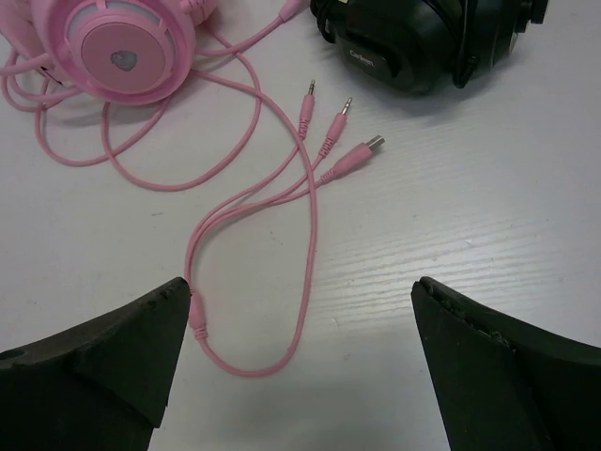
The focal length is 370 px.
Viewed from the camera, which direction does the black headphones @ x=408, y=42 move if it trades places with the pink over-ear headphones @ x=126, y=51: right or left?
left
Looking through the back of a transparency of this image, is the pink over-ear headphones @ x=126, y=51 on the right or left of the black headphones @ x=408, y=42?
right
